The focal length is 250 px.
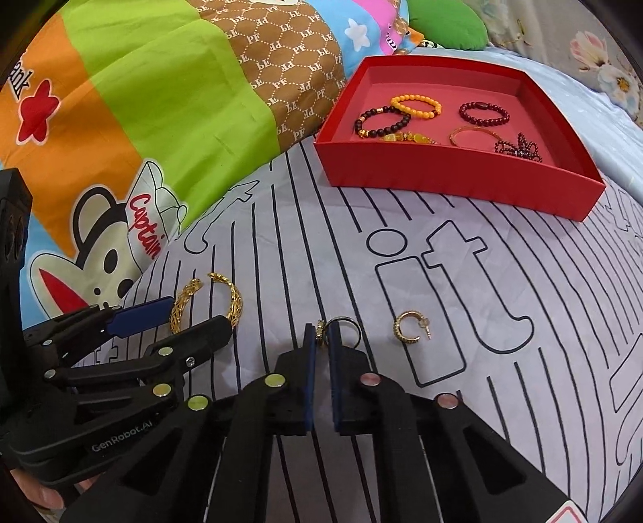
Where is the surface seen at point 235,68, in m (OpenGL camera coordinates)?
(-0.099, 0.228, -0.200)

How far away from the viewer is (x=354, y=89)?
232 millimetres

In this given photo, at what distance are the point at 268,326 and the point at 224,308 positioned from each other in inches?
1.46

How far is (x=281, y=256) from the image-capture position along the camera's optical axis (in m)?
0.171

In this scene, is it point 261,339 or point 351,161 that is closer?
point 261,339

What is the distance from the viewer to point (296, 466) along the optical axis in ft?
0.313

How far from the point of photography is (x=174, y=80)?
16.6cm

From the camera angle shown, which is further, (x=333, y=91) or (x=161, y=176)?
(x=333, y=91)

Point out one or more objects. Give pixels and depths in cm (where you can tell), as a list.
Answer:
- hoop earring (410, 326)
- cuff (209, 302): 16.1 cm
- small gold ring (321, 332)
- tray (461, 177): 15.1 cm
- blanket (141, 101): 15.7 cm

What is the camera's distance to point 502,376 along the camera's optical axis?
3.75 inches

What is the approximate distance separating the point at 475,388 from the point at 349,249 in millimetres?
114

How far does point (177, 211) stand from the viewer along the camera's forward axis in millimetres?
229

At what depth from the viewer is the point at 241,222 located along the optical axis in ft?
0.650

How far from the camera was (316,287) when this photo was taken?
0.151m

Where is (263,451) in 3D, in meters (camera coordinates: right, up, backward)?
(-0.015, -0.045, -0.049)

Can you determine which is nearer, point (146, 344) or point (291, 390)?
point (291, 390)

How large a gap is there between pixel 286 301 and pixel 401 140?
18.9 centimetres
